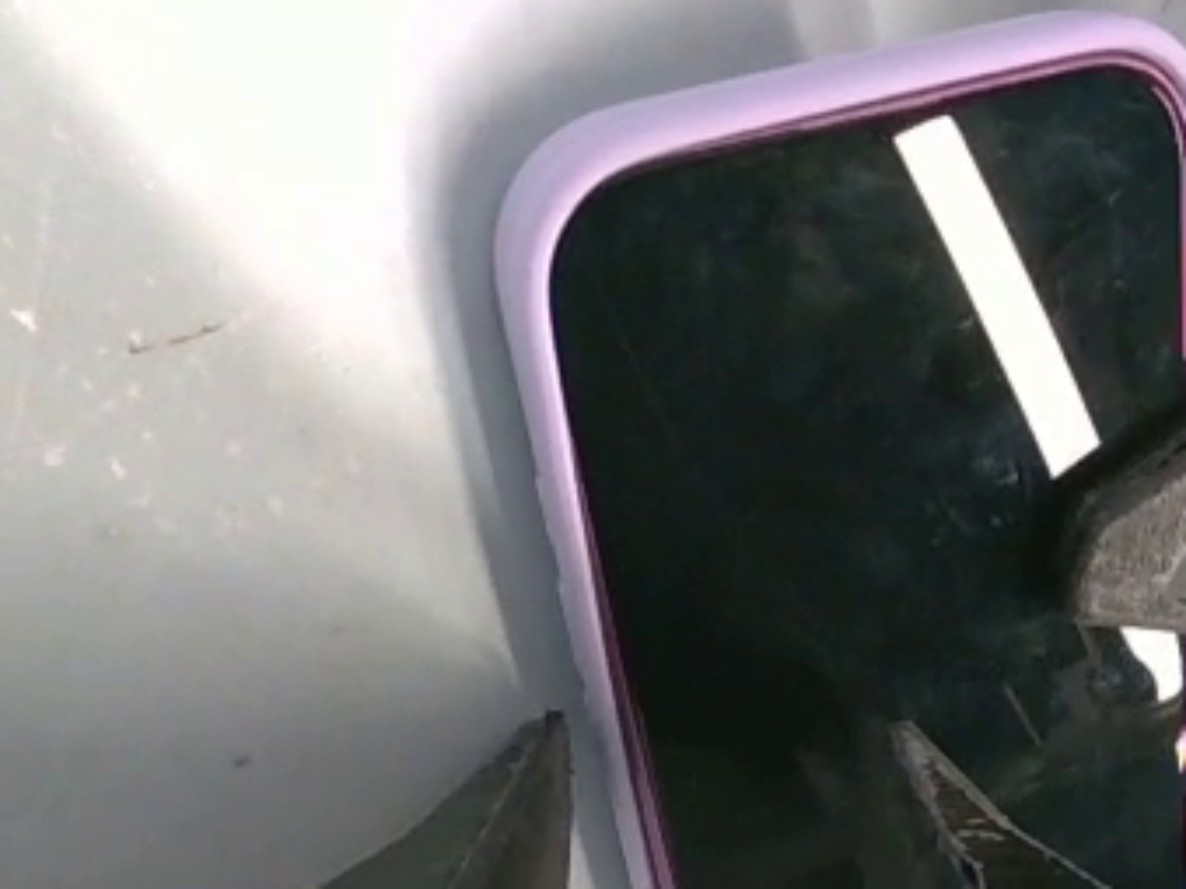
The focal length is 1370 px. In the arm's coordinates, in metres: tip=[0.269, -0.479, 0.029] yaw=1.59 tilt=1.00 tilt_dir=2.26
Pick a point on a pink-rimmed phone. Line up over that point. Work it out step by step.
Pink-rimmed phone: at (834, 306)
Spot straight below the gripper: (708, 750)
Error right in the picture ≈ 0.009 m
Error up in the picture ≈ 0.048 m
Picture right, in the arm's axes = (cos(yaw), sin(yaw)) = (cos(1.59), sin(1.59)) = (-0.019, 1.000)
Picture up, in the arm's axes = (-sin(yaw), cos(yaw)) = (-1.000, -0.019)
Move = error right * picture right + error up * picture up = 0.009 * (-0.019, 1.000) + 0.048 * (-1.000, -0.019) = (-0.048, 0.008) m
New position = tip + move = (0.269, -0.479) + (-0.048, 0.008) = (0.221, -0.471) m
Length of the move = sqrt((-0.048)^2 + 0.008^2) = 0.049 m
Lined up already (within 0.02 m)? 0.049 >= 0.02, so no
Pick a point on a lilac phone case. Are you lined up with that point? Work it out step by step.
Lilac phone case: at (827, 89)
Spot straight below the gripper: (708, 750)
Error right in the picture ≈ 0.006 m
Error up in the picture ≈ 0.068 m
Picture right, in the arm's axes = (cos(yaw), sin(yaw)) = (cos(1.59), sin(1.59)) = (-0.019, 1.000)
Picture up, in the arm's axes = (-sin(yaw), cos(yaw)) = (-1.000, -0.019)
Move = error right * picture right + error up * picture up = 0.006 * (-0.019, 1.000) + 0.068 * (-1.000, -0.019) = (-0.068, 0.005) m
New position = tip + move = (0.269, -0.479) + (-0.068, 0.005) = (0.201, -0.474) m
Length of the move = sqrt((-0.068)^2 + 0.005^2) = 0.068 m
Lined up (within 0.02 m)? 0.068 >= 0.02, so no
